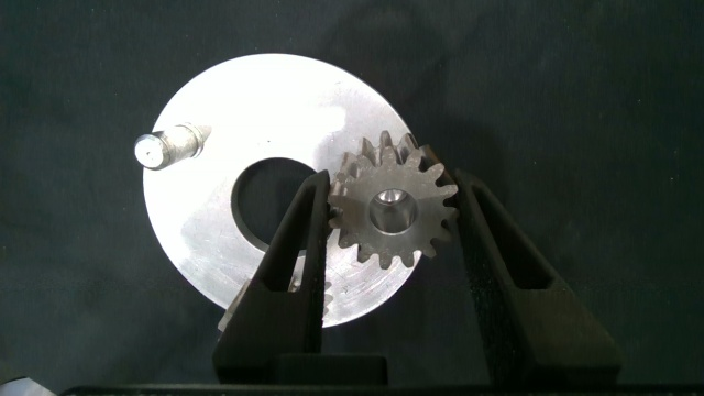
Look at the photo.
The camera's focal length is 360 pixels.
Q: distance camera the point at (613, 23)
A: ~13.6 cm
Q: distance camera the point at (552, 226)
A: ~16.5 cm
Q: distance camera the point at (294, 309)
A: ~7.1 cm
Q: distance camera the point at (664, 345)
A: ~18.2 cm
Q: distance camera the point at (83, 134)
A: ~17.3 cm
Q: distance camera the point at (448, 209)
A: ~10.8 cm
